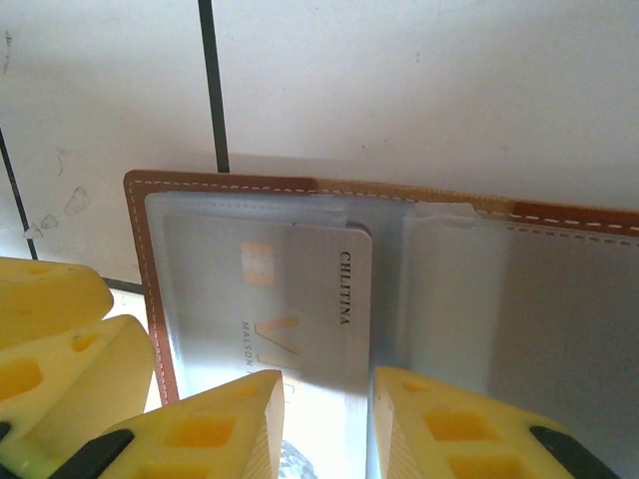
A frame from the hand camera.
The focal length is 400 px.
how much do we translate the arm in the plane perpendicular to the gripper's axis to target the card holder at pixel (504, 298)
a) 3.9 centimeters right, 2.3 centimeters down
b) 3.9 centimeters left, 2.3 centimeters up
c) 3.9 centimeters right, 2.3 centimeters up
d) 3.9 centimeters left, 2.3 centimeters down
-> c
